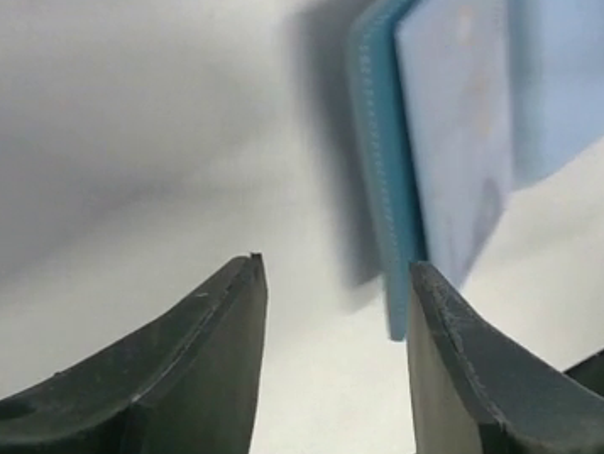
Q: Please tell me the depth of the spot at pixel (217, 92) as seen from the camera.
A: approx. 0.173 meters
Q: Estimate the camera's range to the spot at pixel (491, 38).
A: approx. 0.204 meters
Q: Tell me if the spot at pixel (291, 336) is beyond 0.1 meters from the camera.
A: yes
